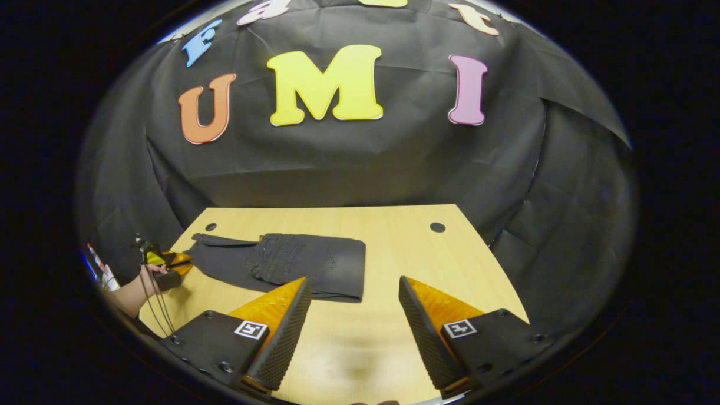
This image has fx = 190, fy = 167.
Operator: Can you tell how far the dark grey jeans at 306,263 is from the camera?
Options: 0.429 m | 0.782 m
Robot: 0.429 m
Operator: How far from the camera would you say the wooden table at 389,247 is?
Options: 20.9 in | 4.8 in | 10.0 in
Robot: 20.9 in
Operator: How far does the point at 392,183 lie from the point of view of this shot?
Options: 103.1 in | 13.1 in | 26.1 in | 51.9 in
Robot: 26.1 in
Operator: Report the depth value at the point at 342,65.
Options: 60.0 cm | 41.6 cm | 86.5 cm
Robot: 41.6 cm
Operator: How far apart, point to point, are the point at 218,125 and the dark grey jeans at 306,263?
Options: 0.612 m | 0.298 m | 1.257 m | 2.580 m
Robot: 0.612 m
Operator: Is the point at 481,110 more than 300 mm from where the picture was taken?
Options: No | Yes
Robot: Yes
